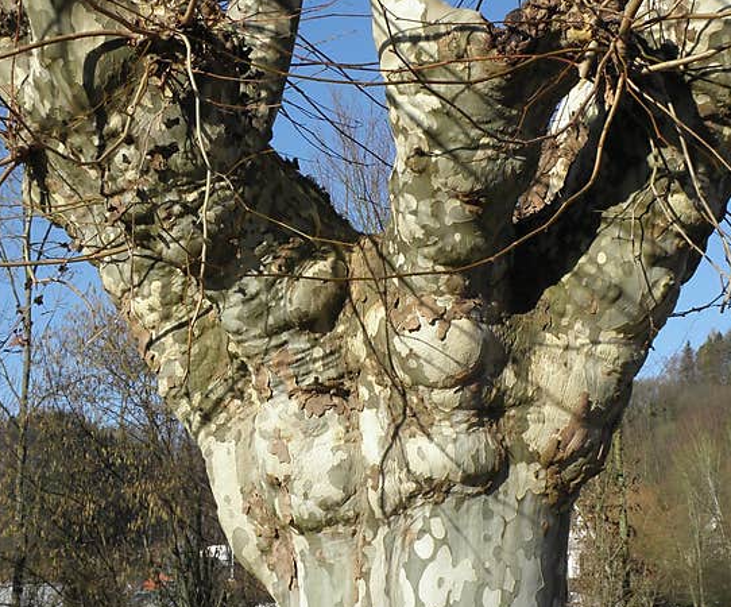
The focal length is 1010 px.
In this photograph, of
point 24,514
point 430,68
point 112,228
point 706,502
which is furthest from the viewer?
point 706,502

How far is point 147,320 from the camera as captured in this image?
306 cm

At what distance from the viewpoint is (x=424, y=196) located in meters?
2.66

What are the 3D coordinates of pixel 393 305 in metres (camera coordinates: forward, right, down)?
(2.81, 0.08, 0.01)

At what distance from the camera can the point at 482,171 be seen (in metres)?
2.59

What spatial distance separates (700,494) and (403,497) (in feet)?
101

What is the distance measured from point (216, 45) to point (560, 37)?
35.0 inches

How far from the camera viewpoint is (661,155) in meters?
2.74

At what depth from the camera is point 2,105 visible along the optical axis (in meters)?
2.77

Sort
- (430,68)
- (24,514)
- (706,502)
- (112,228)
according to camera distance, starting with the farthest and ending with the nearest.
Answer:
(706,502)
(24,514)
(112,228)
(430,68)

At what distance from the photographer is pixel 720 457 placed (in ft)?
110

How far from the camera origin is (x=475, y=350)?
2.69 m

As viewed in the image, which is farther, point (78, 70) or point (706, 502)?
point (706, 502)

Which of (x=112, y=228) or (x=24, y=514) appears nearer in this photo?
(x=112, y=228)

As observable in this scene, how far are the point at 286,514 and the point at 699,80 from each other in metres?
1.65

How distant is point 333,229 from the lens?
121 inches

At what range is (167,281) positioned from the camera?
9.77 feet

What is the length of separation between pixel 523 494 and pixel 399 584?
0.41 m

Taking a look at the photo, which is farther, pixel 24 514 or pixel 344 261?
pixel 24 514

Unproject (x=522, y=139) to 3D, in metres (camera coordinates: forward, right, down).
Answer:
(2.63, 0.41, -0.43)

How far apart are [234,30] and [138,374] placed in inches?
402

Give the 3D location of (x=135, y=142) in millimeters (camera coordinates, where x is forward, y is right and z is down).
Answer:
(2691, -610, -428)

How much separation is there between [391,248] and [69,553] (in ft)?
35.9
